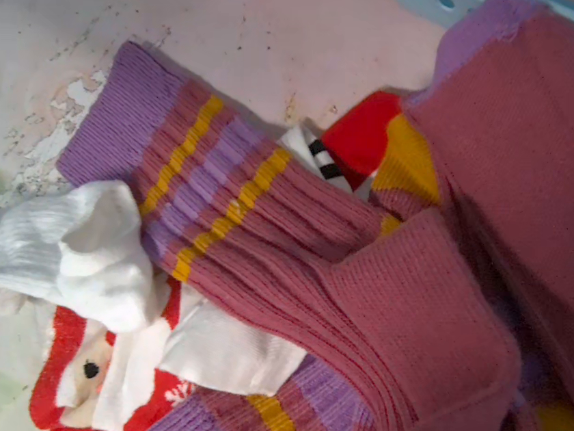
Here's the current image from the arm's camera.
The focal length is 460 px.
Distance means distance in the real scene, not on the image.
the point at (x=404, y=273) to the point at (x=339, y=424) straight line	66 millimeters.
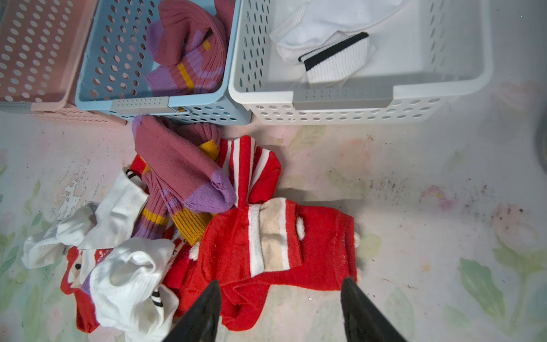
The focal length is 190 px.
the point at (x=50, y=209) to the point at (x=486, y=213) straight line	634 millimeters.
